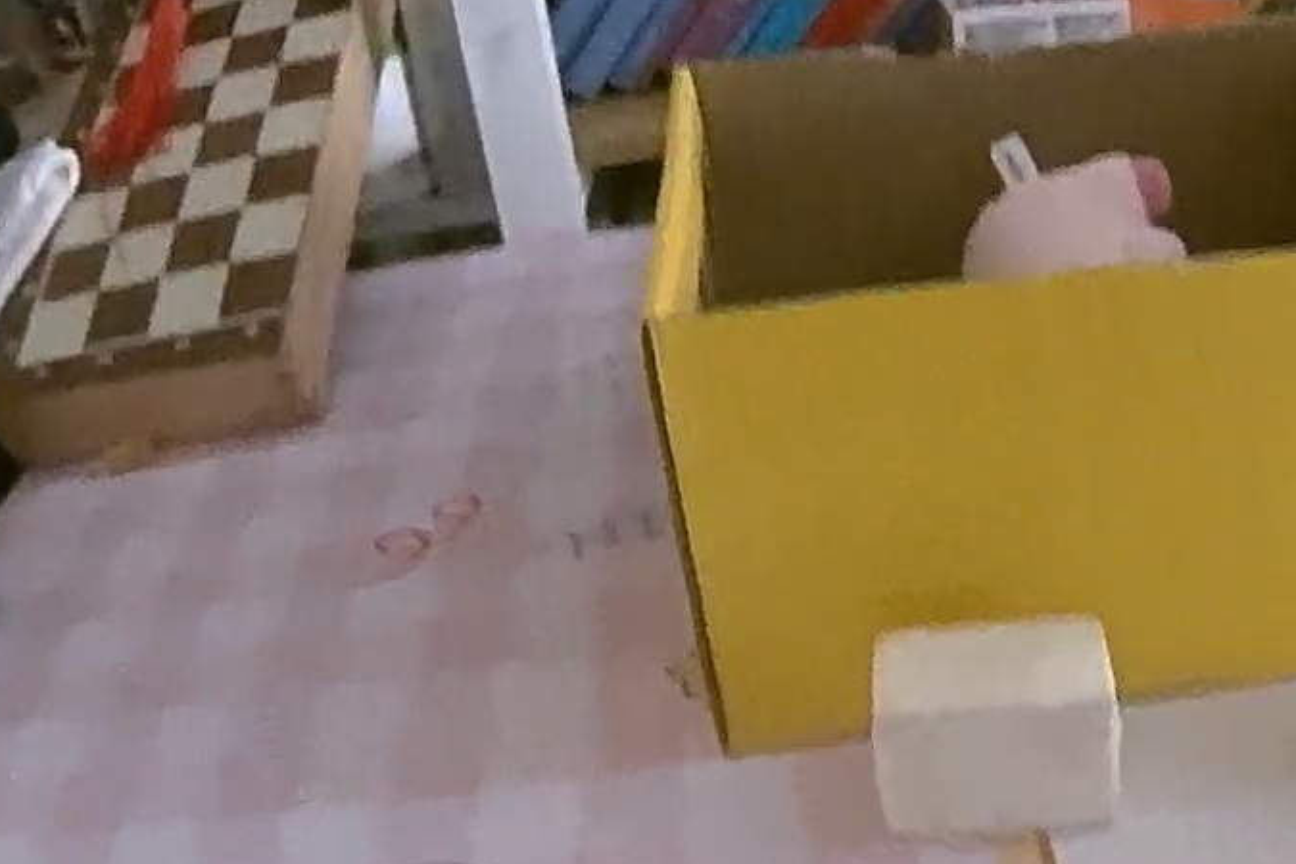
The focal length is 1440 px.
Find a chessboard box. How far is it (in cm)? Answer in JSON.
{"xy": [194, 225], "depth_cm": 53.7}
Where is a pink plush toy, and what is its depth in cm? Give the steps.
Pixel: (1078, 216)
Opposite edges: (982, 208), (1170, 208)
Size in the image = 1170 − 982 = 188 px
True size ≈ 6.1 cm
Distance from the camera = focal length × true size / size in the image = 1440 × 6.1 / 188 = 46.7 cm
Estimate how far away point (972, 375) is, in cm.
29.6
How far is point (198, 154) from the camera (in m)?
0.562
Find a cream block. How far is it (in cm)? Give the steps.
Pixel: (995, 728)
Opposite edges: (870, 739), (1119, 722)
Size in the image = √((1119 − 870)² + (739 − 722)²) = 250 px
True size ≈ 5.4 cm
Distance from the camera = focal length × true size / size in the image = 1440 × 5.4 / 250 = 31.1 cm
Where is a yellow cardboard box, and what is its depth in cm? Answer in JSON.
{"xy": [1154, 475], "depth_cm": 31.2}
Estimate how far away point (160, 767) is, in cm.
37.3
